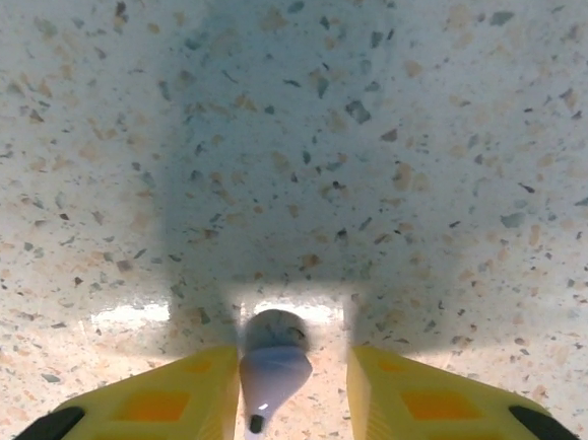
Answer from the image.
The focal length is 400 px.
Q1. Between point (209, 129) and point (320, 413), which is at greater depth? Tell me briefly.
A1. Point (320, 413) is further away.

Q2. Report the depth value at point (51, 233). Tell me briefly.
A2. It's roughly 8.3 cm from the lens.

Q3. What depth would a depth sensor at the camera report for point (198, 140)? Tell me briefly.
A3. Depth: 7.5 cm.

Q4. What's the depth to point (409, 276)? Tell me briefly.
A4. Around 8.8 cm.

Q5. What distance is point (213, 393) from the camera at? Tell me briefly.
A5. It's roughly 6.8 cm from the lens.

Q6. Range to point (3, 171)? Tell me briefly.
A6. Approximately 7.7 cm.

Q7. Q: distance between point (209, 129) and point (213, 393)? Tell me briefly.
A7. Best guess: 4.8 cm.

